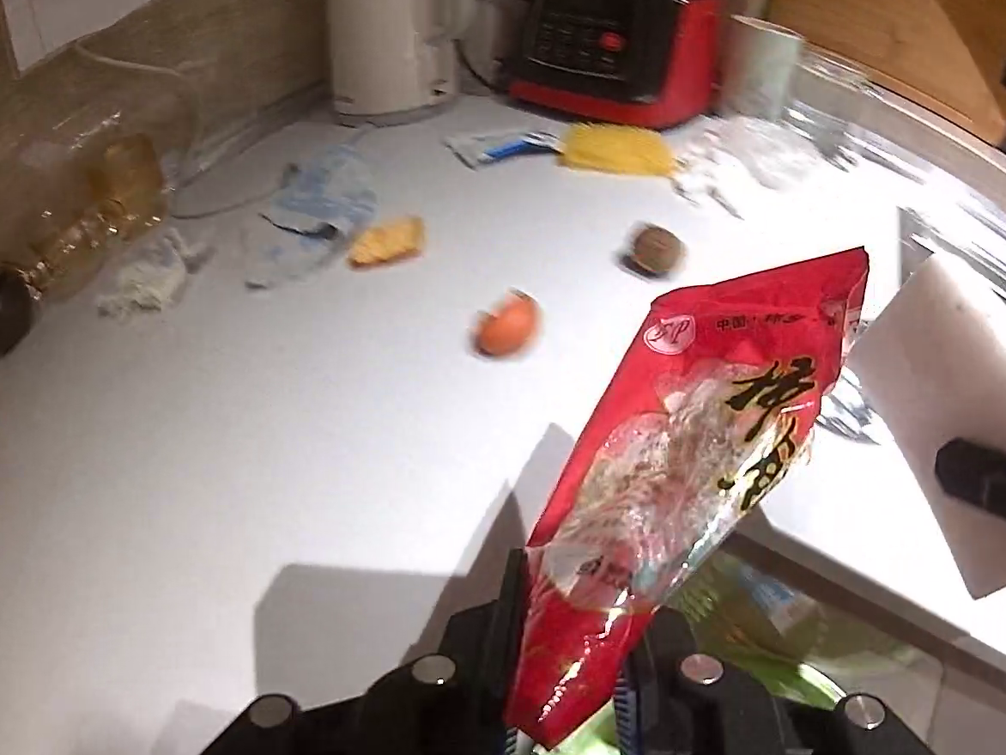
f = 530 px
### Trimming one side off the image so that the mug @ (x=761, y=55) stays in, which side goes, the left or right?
Left

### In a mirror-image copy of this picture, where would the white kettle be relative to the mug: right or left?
Right

